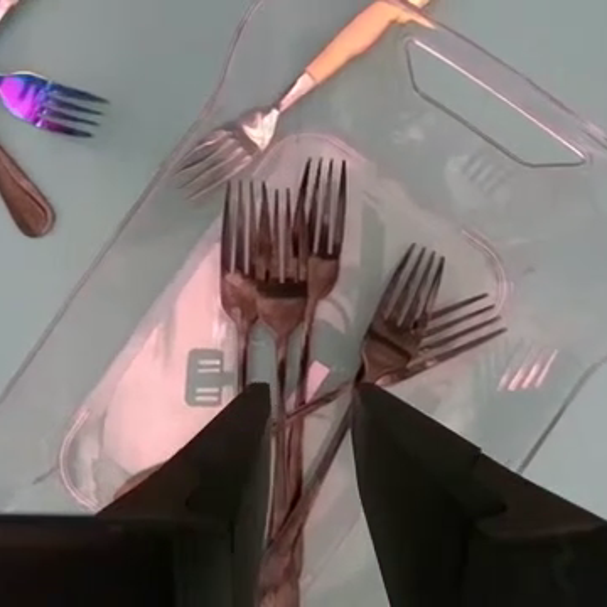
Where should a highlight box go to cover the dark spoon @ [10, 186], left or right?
left
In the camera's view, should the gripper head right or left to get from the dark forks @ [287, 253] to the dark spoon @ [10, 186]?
left
